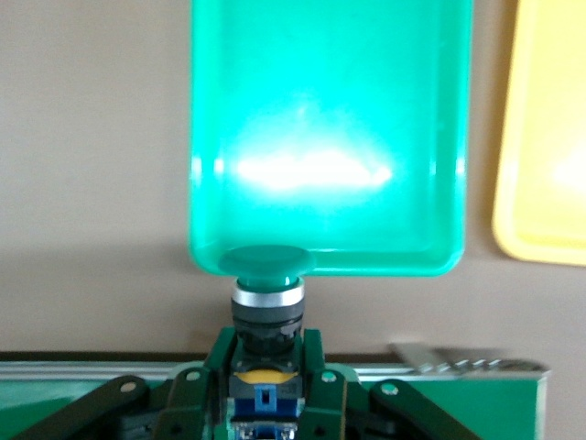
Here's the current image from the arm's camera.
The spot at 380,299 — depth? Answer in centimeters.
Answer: about 35.4 centimeters
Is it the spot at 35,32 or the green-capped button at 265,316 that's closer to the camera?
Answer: the green-capped button at 265,316
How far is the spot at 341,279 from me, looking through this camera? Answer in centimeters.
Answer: about 35.1 centimeters
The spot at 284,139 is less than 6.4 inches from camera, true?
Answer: no
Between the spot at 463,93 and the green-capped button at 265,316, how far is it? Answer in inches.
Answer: about 11.8 inches
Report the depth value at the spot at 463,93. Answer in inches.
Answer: about 12.8 inches
